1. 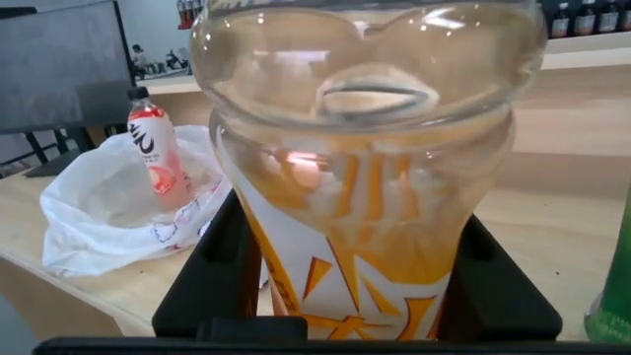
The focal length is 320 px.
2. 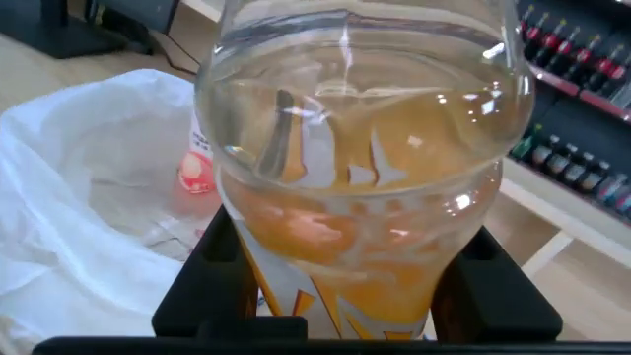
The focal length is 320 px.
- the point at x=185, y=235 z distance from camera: 35.8 centimeters
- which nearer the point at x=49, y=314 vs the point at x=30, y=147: The point at x=49, y=314
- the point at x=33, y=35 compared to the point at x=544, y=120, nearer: The point at x=33, y=35
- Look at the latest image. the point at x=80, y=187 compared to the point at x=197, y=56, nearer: The point at x=80, y=187
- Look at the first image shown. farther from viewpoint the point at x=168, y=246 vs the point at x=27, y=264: The point at x=27, y=264
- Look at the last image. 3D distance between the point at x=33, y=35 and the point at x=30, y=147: 47.5 centimeters
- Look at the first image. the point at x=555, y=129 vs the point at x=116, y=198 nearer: The point at x=555, y=129
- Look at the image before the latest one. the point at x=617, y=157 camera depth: 47.6 centimeters
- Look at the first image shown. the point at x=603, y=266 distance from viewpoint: 31.8 centimeters
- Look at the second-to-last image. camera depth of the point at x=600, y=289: 29.8 centimeters
